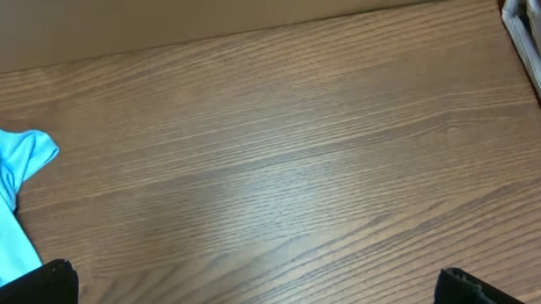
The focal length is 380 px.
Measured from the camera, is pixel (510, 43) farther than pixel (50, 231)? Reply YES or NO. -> YES
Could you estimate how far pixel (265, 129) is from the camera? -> 0.44 m
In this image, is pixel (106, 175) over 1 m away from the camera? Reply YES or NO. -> NO
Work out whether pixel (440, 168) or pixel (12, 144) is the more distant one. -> pixel (440, 168)
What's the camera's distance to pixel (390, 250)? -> 0.43 m
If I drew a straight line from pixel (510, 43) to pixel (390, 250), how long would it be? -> 0.33 m
